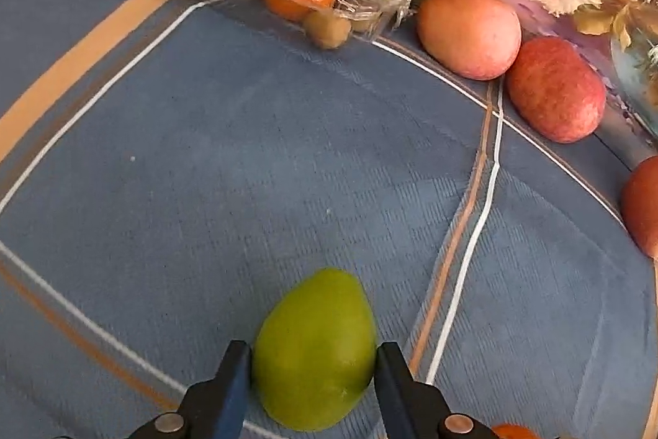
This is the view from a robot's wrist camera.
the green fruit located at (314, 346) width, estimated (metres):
0.036
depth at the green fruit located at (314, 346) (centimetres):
10.3
